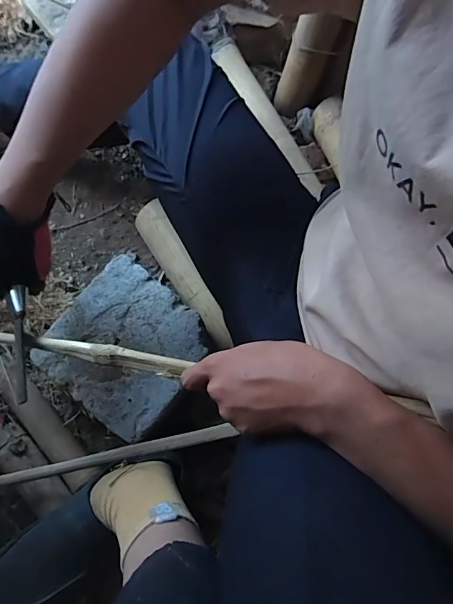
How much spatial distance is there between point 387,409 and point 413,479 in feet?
0.18

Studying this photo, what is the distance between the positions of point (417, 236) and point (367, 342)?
86 millimetres

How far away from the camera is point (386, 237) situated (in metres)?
0.29

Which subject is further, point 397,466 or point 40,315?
point 40,315

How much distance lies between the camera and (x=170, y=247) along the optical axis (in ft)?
2.03

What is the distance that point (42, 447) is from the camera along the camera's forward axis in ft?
1.71

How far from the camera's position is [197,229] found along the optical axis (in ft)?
1.63

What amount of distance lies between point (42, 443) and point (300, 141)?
2.124 ft

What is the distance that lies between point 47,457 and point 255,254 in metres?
0.39

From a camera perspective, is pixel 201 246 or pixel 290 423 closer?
pixel 290 423

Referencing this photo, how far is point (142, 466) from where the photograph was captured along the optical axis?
0.46m

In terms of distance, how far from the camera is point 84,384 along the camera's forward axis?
0.51 meters

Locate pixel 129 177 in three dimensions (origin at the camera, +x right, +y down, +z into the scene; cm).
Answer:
(-17.6, -20.9, 74.5)

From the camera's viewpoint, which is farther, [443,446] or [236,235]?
[236,235]

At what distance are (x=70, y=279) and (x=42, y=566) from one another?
0.42 metres

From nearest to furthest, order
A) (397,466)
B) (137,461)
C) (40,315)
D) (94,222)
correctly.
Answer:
1. (397,466)
2. (137,461)
3. (40,315)
4. (94,222)

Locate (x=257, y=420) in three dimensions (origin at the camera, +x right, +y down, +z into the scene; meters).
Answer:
(0.024, 0.099, 0.317)

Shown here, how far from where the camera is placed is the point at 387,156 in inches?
10.05

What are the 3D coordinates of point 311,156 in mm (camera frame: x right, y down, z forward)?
(138, -232, 733)

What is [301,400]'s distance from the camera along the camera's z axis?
0.984 feet

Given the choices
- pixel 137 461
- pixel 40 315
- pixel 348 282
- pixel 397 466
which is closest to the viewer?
pixel 397 466

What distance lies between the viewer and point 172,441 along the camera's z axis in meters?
0.50

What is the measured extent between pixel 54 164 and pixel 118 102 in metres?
0.08
